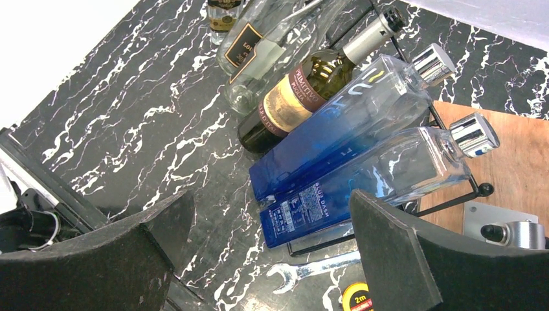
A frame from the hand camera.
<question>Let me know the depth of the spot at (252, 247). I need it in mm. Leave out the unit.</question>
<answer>459</answer>
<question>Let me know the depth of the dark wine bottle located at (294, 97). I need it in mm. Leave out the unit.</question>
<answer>381</answer>
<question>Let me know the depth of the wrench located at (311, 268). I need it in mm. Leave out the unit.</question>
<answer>436</answer>
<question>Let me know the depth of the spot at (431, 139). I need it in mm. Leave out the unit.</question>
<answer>236</answer>
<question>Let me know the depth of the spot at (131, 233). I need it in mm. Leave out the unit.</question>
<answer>86</answer>
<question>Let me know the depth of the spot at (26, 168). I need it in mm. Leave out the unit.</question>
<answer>563</answer>
